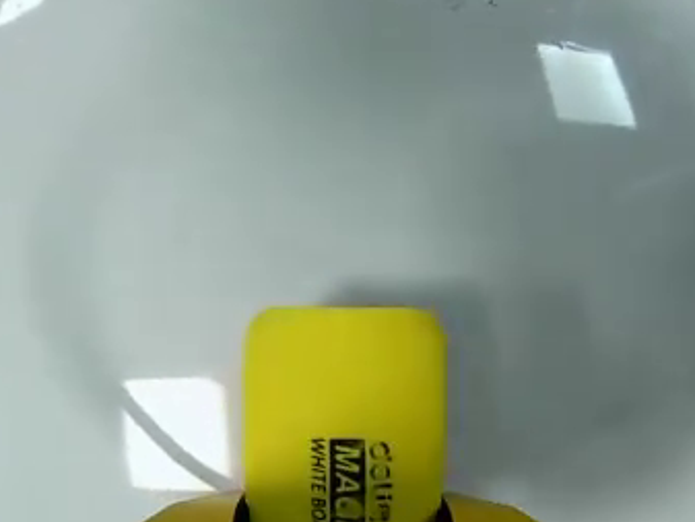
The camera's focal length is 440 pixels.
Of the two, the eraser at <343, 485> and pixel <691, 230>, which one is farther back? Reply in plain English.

Pixel <691, 230> is further away.

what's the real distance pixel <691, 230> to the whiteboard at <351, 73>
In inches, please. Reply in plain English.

approx 6.3 in

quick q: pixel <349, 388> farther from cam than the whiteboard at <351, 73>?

No

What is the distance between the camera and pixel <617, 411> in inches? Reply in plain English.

Pixel <617, 411> sits about 5.3 in away.

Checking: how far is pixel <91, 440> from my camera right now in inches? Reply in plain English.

Maybe 5.4 in.

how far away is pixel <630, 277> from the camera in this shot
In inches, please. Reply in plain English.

5.7 in.

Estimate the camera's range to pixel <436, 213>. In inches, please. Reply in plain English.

The camera is 5.9 in from pixel <436, 213>.

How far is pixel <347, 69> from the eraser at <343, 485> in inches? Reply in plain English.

Estimated: 5.9 in.

